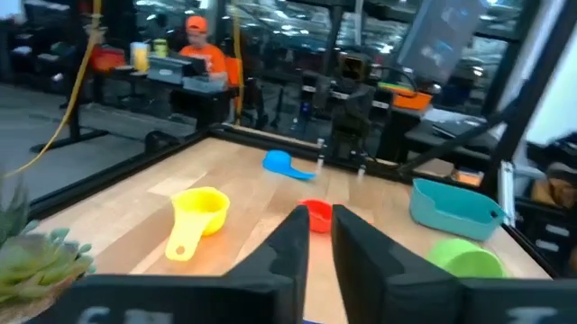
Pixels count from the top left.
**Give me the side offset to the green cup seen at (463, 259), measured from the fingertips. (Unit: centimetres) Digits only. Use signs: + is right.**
+19.2

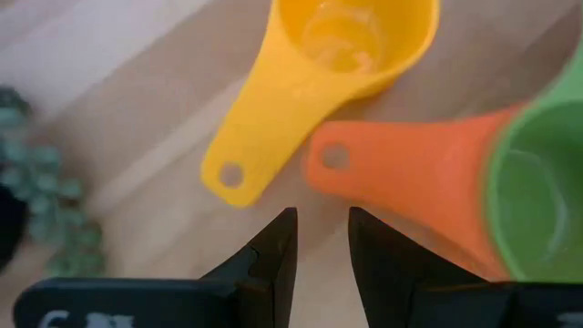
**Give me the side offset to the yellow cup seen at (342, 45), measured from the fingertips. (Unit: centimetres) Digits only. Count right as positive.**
+1.7

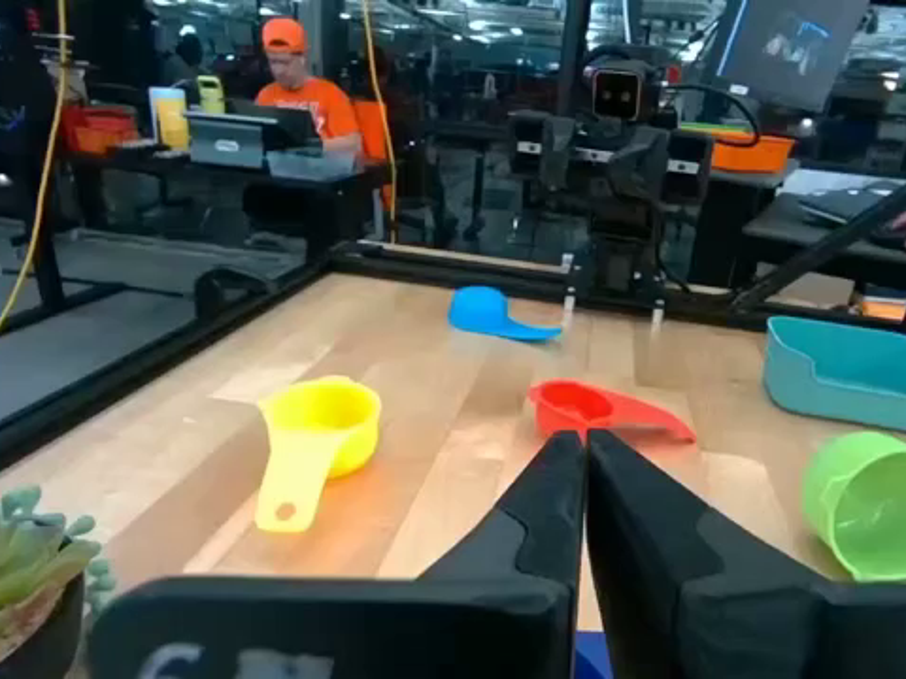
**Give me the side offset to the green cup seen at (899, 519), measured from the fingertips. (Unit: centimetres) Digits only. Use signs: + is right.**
+21.4

